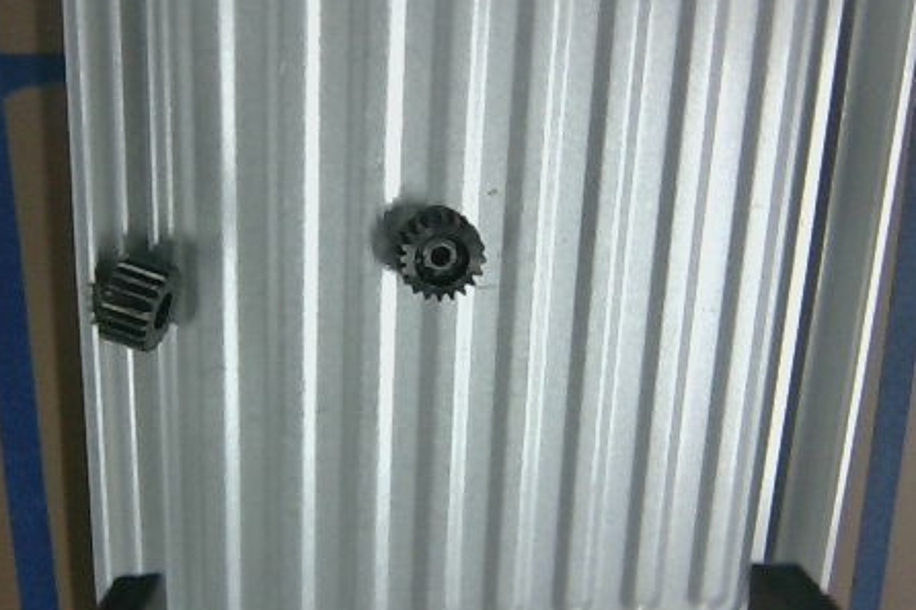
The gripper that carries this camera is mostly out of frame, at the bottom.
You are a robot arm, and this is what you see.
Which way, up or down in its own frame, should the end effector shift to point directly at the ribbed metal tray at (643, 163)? up
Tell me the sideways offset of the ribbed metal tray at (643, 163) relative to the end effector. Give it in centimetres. right 5.5
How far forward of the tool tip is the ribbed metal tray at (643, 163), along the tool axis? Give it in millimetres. 92
